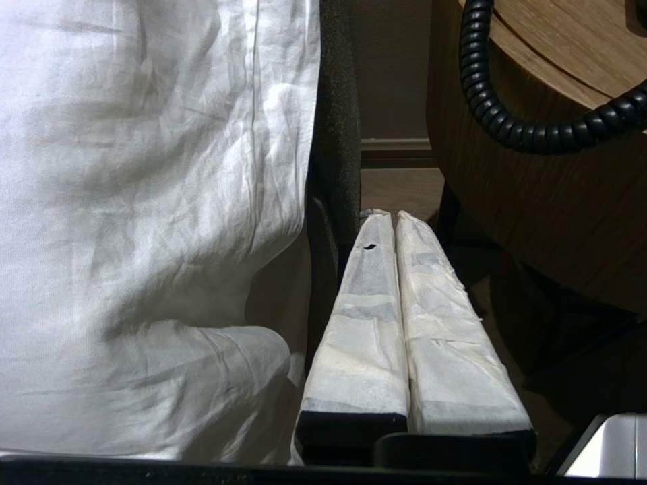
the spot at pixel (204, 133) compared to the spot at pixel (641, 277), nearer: spot at pixel (204, 133)
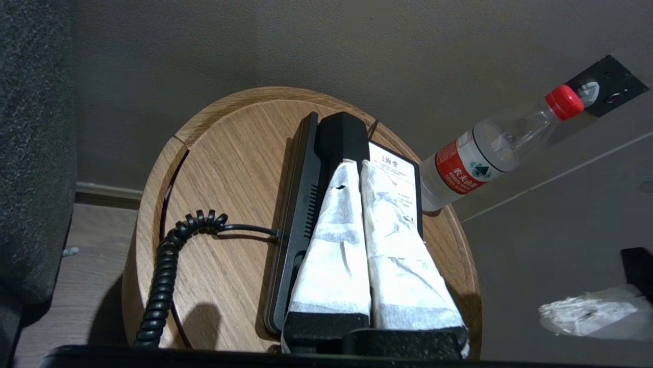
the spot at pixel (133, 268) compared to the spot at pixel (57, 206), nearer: spot at pixel (133, 268)
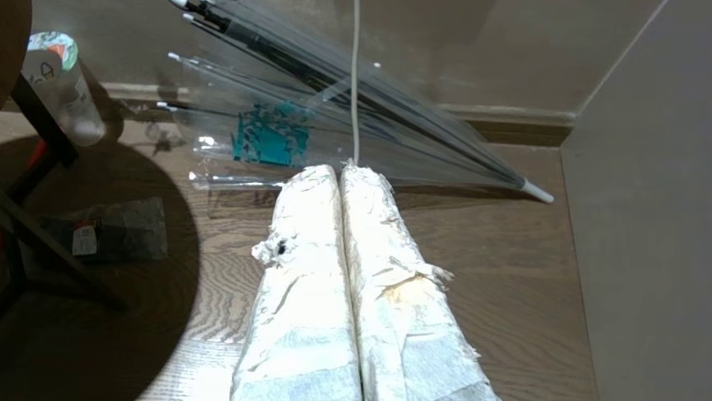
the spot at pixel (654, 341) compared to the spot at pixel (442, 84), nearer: spot at pixel (654, 341)
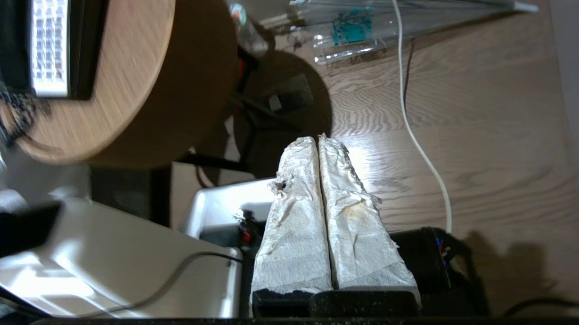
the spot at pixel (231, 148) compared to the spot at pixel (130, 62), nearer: spot at pixel (130, 62)
